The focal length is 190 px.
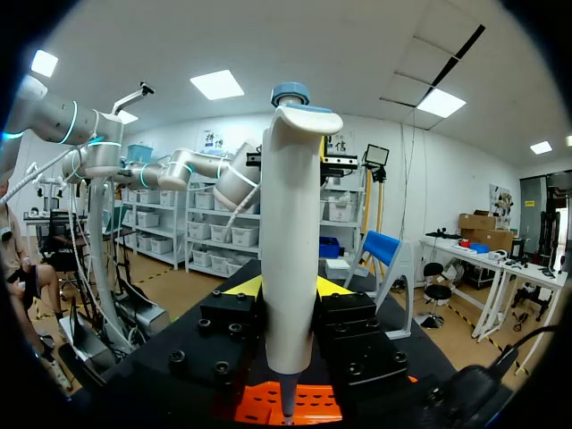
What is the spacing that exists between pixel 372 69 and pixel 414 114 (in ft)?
4.054

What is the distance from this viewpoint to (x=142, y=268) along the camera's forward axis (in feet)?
6.911

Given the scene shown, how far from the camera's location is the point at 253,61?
5.199 feet

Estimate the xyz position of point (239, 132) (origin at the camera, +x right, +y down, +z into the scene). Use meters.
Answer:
(-0.827, -1.257, 2.878)

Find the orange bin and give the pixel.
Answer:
[308,405]

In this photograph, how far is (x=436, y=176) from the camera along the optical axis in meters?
2.477

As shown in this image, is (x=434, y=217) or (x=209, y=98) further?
(x=434, y=217)

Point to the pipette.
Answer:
(290, 259)

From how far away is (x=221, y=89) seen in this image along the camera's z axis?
2.091 m

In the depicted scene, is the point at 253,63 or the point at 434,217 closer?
the point at 253,63

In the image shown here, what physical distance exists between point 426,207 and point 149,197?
183.03 inches

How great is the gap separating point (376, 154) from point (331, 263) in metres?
1.498

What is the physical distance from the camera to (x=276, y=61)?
159.1 centimetres

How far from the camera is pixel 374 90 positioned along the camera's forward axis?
6.231 ft

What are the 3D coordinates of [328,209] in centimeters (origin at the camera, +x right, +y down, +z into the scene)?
(45.8, 1.1, 221.8)

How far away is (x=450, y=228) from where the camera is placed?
7.942ft

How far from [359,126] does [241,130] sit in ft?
6.291

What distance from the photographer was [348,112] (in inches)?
101.80

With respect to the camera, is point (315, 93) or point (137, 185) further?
point (315, 93)
